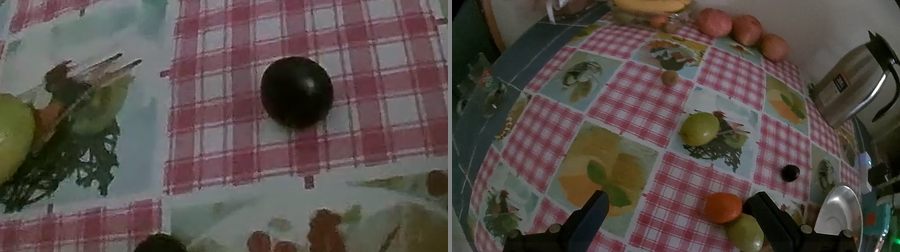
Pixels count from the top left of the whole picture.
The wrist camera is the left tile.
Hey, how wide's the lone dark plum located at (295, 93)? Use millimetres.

28 millimetres

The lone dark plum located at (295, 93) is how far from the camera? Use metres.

0.19 metres

